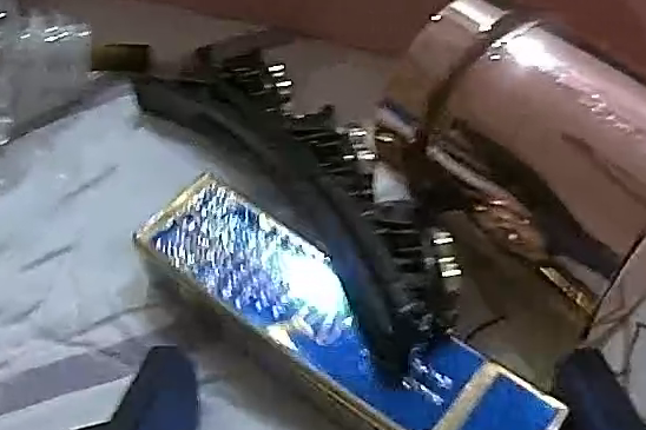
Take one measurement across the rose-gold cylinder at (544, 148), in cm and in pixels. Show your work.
Physical span ≈ 3.5 cm
Endpoints: (487, 243), (600, 59)
Span in pixels = √((600 − 487)² + (243 − 59)²) = 216 px
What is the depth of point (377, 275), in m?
0.111
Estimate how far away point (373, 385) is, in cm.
10.5
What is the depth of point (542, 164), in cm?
10.7
